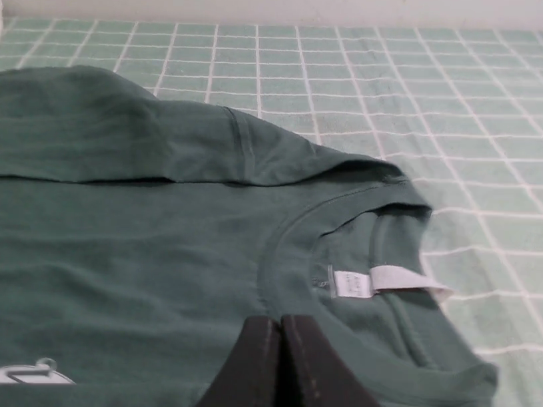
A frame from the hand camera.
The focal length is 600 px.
In the actual world, the spot at x=108, y=102 is how far from the spot at x=465, y=148?
Answer:
294 millimetres
delta depth the spot at x=128, y=32 vs the spot at x=382, y=281?
Answer:
356 millimetres
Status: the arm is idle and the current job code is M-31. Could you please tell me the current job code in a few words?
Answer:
It is M-31.
The spot at x=396, y=82 and the spot at x=382, y=281: distance?
Answer:
316 millimetres
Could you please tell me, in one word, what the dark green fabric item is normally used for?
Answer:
Clothing
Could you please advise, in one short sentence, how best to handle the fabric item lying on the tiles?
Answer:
Pinch a raised fold gently and lift it slowly so the fabric doesn't snag.
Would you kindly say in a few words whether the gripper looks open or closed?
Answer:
It looks closed.
